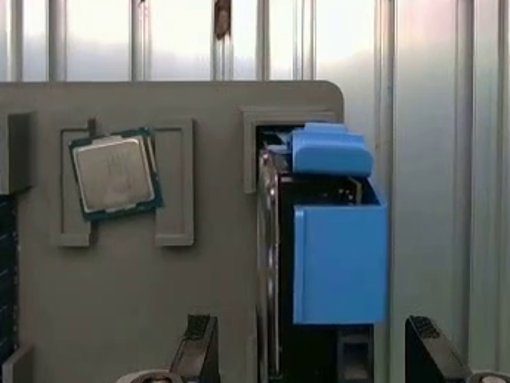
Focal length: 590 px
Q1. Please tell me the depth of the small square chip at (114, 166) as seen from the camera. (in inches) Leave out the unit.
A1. 10.4

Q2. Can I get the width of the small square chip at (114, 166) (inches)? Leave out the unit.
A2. 1.4

